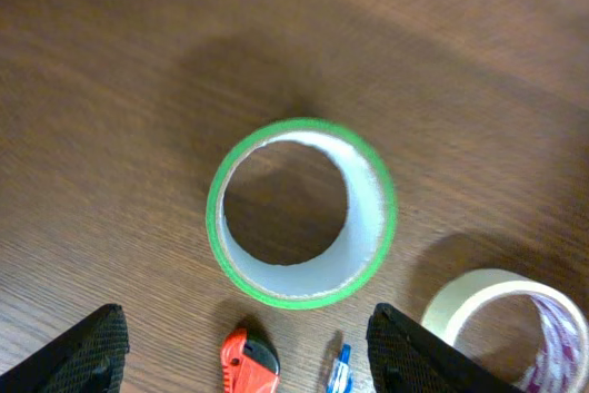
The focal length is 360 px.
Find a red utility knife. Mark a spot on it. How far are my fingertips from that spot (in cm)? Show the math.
Where the fingertips would meet: at (248, 321), depth ≈ 9.5 cm
Red utility knife: at (249, 359), depth ≈ 20.7 cm
Ahead = object depth − fingertip depth = 20.7 − 9.5 = 11.2 cm
Right of the fingertips ≈ 0.0 cm
Down from the fingertips ≈ 6.1 cm
Distance = √(ahead² + right² + down²) = √(11.2² + 0.0² + 6.1²) = 12.8 cm
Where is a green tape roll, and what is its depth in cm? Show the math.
Pixel: (309, 285)
Opposite edges: (301, 118), (301, 308)
Apparent span = 308 − 118 = 190 px
Real span ≈ 8.8 cm
Distance = focal length × real span / apparent span = 360 × 8.8 / 190 = 16.7 cm
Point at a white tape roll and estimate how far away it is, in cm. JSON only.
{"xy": [558, 374], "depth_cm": 21.7}
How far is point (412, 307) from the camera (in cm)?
22.7
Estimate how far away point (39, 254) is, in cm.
21.2
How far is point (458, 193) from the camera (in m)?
0.22
